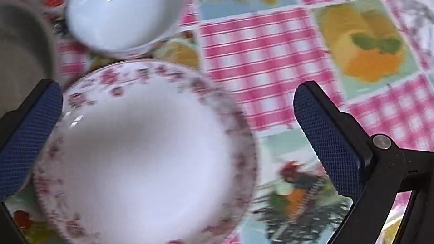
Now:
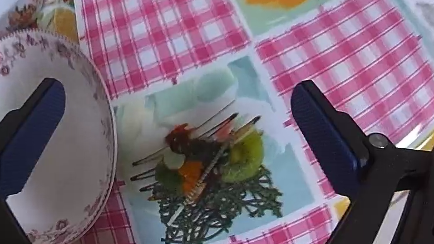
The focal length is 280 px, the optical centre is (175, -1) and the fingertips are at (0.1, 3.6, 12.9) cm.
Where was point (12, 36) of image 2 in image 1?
[140, 62]
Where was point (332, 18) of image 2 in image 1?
[396, 94]
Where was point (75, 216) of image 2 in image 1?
[191, 236]
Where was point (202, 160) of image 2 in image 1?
[306, 189]
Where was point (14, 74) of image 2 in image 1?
[128, 97]
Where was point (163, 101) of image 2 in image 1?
[280, 142]
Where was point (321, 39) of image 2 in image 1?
[388, 108]
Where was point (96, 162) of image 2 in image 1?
[220, 187]
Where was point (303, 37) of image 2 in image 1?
[377, 105]
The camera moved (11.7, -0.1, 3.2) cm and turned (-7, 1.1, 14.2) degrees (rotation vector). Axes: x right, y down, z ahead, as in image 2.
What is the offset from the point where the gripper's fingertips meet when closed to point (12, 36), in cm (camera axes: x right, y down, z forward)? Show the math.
In image 1: (140, 62)
Lens distortion: too large to triangulate
Depth ≈ 21.0 cm
Right of the camera ≈ -14.1 cm
Down from the camera ≈ 3.2 cm
Offset = (right, down, depth) - fingertips = (-14.1, 3.2, 21.0) - (0.1, 3.6, 12.9) = (-14.2, -0.4, 8.1) cm
Between the fingers? no
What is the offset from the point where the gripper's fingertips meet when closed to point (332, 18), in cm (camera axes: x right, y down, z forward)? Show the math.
In image 1: (396, 94)
Lens distortion: too large to triangulate
Depth ≈ 18.6 cm
Right of the camera ≈ 11.8 cm
Down from the camera ≈ 1.4 cm
Offset = (right, down, depth) - fingertips = (11.8, 1.4, 18.6) - (0.1, 3.6, 12.9) = (11.7, -2.2, 5.7) cm
Between the fingers? no
